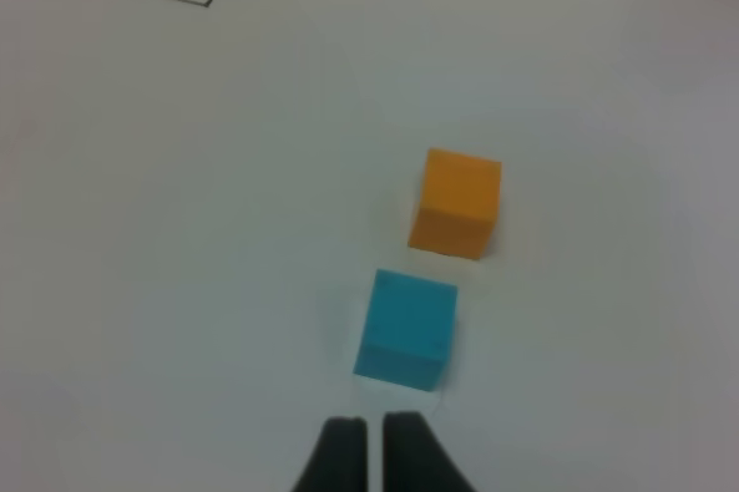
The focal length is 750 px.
**Question:** What is the separation between the fingertips and the orange block?
[A] 131 mm
[B] 276 mm
**Answer:** [B] 276 mm

**Question:** lateral offset of the matte light blue cube from the gripper fingers?
[A] 27 mm left
[B] 27 mm right
**Answer:** [B] 27 mm right

**Question:** Forward distance along the gripper's axis, fingertips to the matte light blue cube?
[A] 203 mm
[B] 431 mm
[C] 96 mm
**Answer:** [A] 203 mm

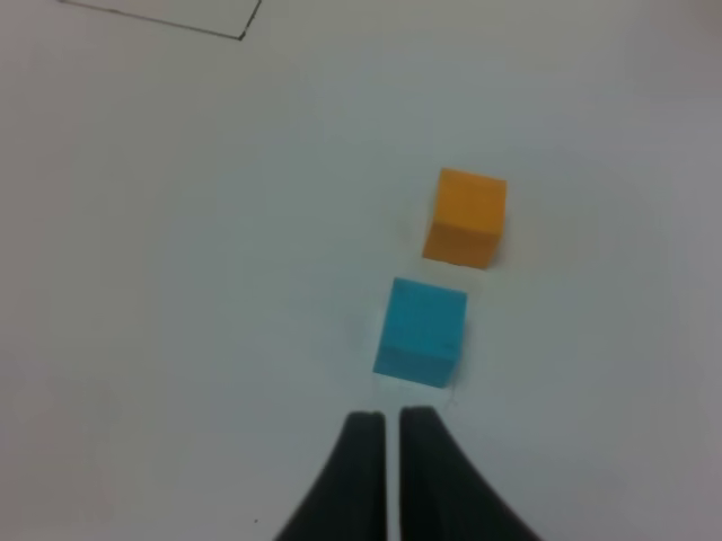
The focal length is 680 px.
**Question:** What is the separation between the fingertips and the matte light blue cube?
[A] 78 mm
[B] 225 mm
[C] 46 mm
[D] 133 mm
**Answer:** [B] 225 mm

**Question:** lateral offset of the orange block from the gripper fingers?
[A] 58 mm right
[B] 58 mm left
**Answer:** [A] 58 mm right

**Question:** Forward distance along the gripper's axis, fingertips to the orange block?
[A] 556 mm
[B] 265 mm
**Answer:** [B] 265 mm

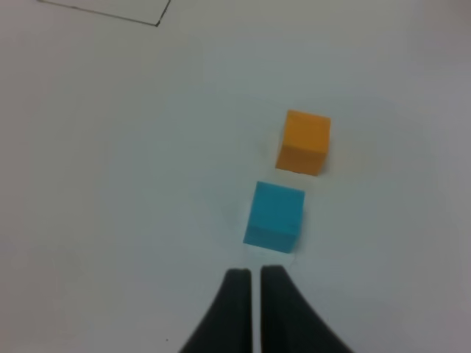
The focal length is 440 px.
**Question:** What is the separation between the fingertips and the matte light blue cube?
[A] 225 mm
[B] 149 mm
[C] 99 mm
[D] 339 mm
**Answer:** [A] 225 mm

**Question:** lateral offset of the orange block from the gripper fingers?
[A] 60 mm left
[B] 60 mm right
**Answer:** [B] 60 mm right

**Question:** Forward distance along the gripper's axis, fingertips to the orange block?
[A] 506 mm
[B] 274 mm
[C] 935 mm
[D] 148 mm
**Answer:** [B] 274 mm

